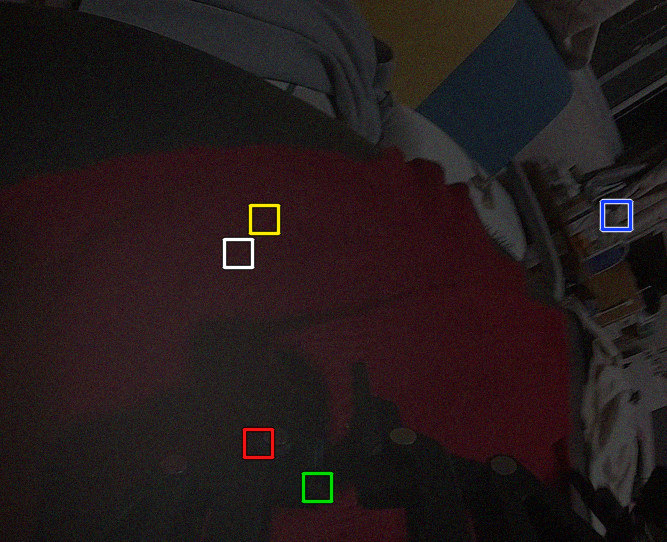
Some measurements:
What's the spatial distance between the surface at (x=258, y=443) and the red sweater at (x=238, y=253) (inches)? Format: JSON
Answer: {"value_in": 3.7}
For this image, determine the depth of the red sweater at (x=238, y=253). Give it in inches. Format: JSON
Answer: {"value_in": 5.8}
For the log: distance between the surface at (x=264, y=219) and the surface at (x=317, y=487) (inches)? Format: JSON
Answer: {"value_in": 5.0}
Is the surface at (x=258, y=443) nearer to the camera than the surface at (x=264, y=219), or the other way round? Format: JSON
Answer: {"value": "surface at (x=258, y=443)"}
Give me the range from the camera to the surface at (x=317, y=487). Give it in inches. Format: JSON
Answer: {"value_in": 2.5}
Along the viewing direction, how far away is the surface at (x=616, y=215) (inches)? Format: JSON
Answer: {"value_in": 46.5}
